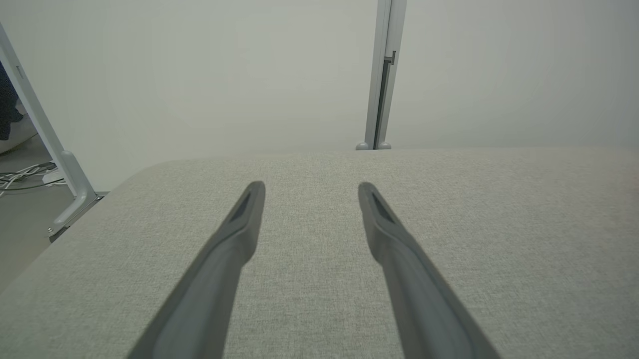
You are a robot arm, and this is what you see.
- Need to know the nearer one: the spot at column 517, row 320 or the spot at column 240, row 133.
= spot at column 517, row 320
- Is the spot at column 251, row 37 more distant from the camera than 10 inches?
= yes
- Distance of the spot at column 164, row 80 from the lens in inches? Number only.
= 26.3
